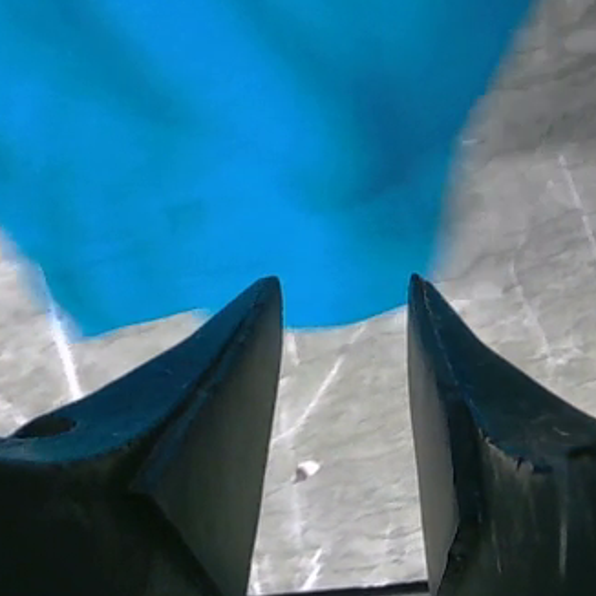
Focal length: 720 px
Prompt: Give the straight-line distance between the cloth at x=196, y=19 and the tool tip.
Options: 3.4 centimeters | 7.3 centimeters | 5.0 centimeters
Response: 7.3 centimeters

